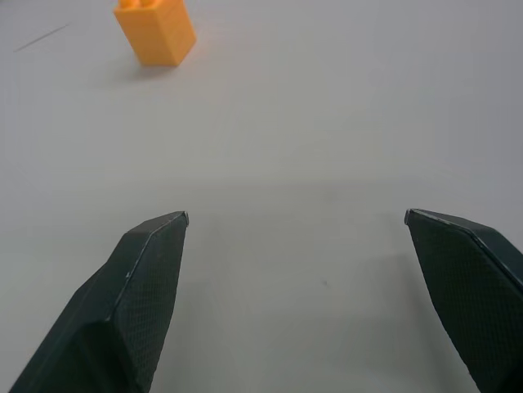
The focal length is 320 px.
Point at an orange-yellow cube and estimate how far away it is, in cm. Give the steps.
Pixel: (156, 30)
Edges: (124, 33), (194, 33)
Apparent span = 194 - 124 = 70 px
Actual span ~ 4.6 cm
Depth = focal length * actual span / apparent span = 320 * 4.6 / 70 = 21.0 cm
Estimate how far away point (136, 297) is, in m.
0.063
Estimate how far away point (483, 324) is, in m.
0.066
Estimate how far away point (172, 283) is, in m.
0.084
